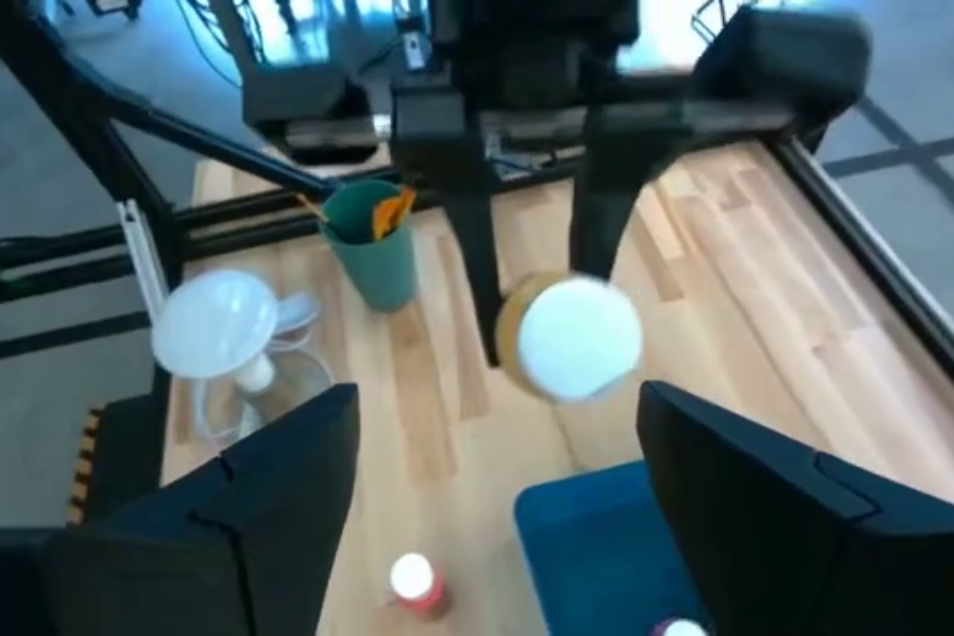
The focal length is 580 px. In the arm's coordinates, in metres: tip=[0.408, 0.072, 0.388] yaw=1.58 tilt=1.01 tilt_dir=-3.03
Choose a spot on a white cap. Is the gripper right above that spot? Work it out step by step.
White cap: pixel (580, 325)
Going straight down, the gripper lands: below the image
Error right in the image ≈ 0.015 m
Error up in the image ≈ 0.020 m
Image right, in the arm's axes = (cos(yaw), sin(yaw)) = (cos(1.58), sin(1.58)) = (-0.009, 1.000)
Image up, in the arm's axes = (-sin(yaw), cos(yaw)) = (-1.000, -0.009)
Move = error right × image right + error up × image up = 0.015 × (-0.009, 1.000) + 0.020 × (-1.000, -0.009) = (-0.020, 0.015) m
New position = tip + move = (0.408, 0.072) + (-0.020, 0.015) = (0.388, 0.087) m
Distance to move = √((-0.020)² + 0.015²) = 0.025 m
Lined up (within 0.02 m)? 0.025 ≥ 0.02, so no
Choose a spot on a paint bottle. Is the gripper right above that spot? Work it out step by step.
Paint bottle: pixel (419, 589)
Going straight down, the gripper lands: below the image
Error right in the image ≈ -0.086 m
Error up in the image ≈ 0.027 m
Image right, in the arm's axes = (cos(yaw), sin(yaw)) = (cos(1.58), sin(1.58)) = (-0.009, 1.000)
Image up, in the arm's axes = (-sin(yaw), cos(yaw)) = (-1.000, -0.009)
Move = error right × image right + error up × image up = -0.086 × (-0.009, 1.000) + 0.027 × (-1.000, -0.009) = (-0.026, -0.086) m
New position = tip + move = (0.408, 0.072) + (-0.026, -0.086) = (0.382, -0.014) m
Distance to move = √((-0.026)² + (-0.086)²) = 0.090 m
Lined up (within 0.02 m)? 0.090 ≥ 0.02, so no
